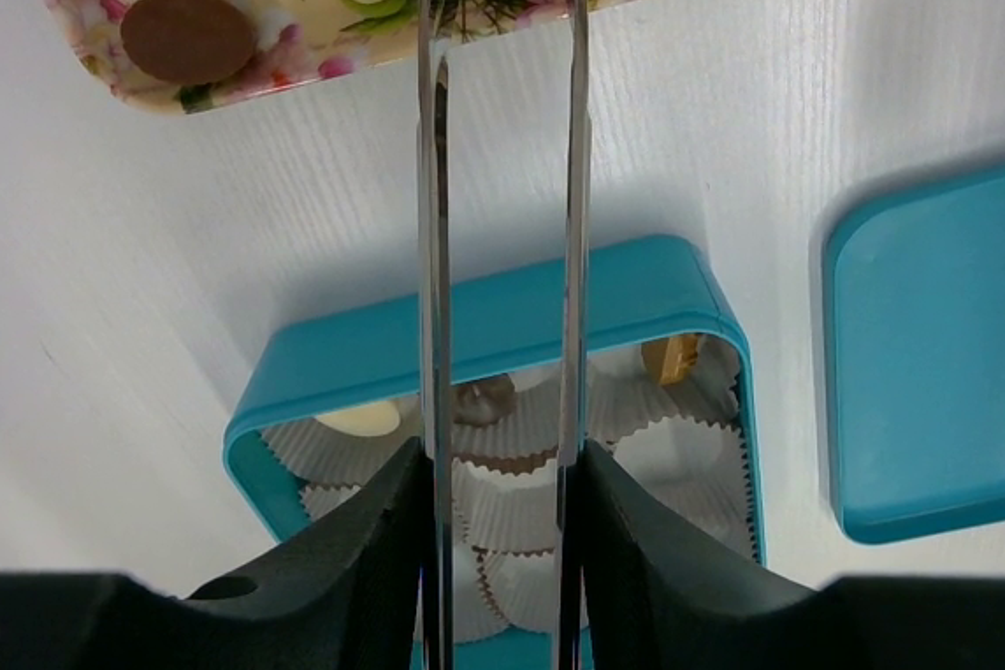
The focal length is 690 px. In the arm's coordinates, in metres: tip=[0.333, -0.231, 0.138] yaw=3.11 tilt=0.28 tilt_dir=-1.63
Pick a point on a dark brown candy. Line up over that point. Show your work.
Dark brown candy: pixel (188, 39)
Spot straight below the gripper: (500, 229)
Error right in the picture: about -0.088 m
Error up in the picture: about 0.067 m
Picture right, in the arm's axes = (cos(yaw), sin(yaw)) = (cos(3.11), sin(3.11)) = (-1.000, 0.032)
Picture up, in the arm's axes = (-sin(yaw), cos(yaw)) = (-0.032, -1.000)
Move = error right * picture right + error up * picture up = -0.088 * (-1.000, 0.032) + 0.067 * (-0.032, -1.000) = (0.086, -0.070) m
Goal = tip + move = (0.333, -0.231) + (0.086, -0.070) = (0.419, -0.301) m
Distance to move = sqrt(0.086^2 + (-0.070)^2) = 0.111 m
Lined up before the move (within 0.02 m)? 0.111 >= 0.02, so no
